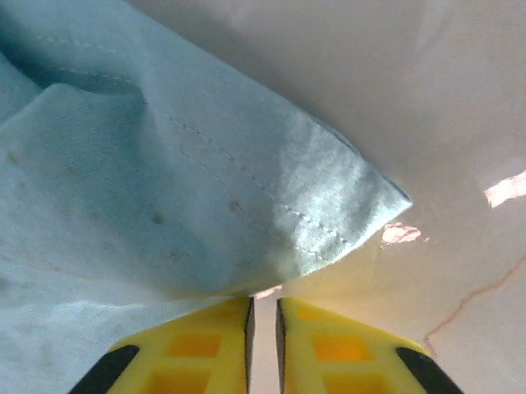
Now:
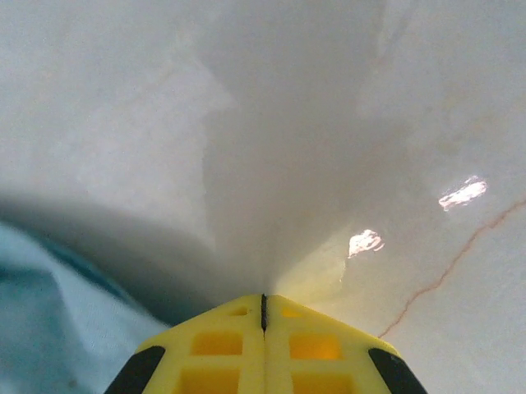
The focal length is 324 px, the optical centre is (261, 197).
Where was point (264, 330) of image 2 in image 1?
on the gripper
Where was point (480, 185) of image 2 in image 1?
out of view
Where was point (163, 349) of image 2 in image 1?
on the gripper
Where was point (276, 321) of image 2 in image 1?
on the gripper
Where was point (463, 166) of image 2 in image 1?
out of view
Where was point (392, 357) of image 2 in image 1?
on the gripper
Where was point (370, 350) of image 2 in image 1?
on the gripper
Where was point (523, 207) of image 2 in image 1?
out of view
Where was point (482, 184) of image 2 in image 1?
out of view
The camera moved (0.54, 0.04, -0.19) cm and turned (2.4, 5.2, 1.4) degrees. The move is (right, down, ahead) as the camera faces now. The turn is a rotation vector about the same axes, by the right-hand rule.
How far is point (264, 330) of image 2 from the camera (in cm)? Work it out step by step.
Match in image 1: it moves with the camera, so can't triangulate
Depth by eye ≈ 7.0 cm
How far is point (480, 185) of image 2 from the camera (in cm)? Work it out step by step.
Match in image 1: out of view, so can't triangulate
Depth by eye ≈ 7.2 cm
